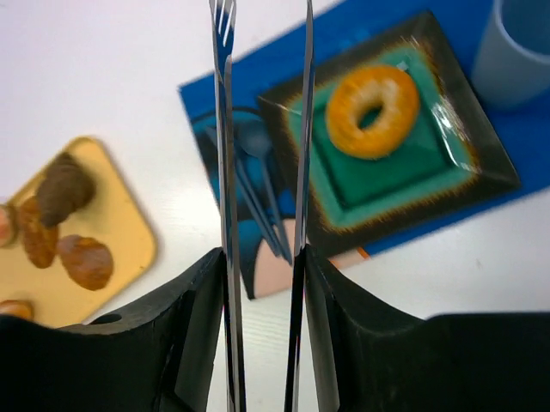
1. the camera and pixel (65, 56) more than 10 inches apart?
Yes.
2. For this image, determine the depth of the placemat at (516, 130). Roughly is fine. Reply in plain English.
The placemat at (516, 130) sits about 13 inches away.
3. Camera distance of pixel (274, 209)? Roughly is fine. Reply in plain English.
Pixel (274, 209) sits about 15 inches away.
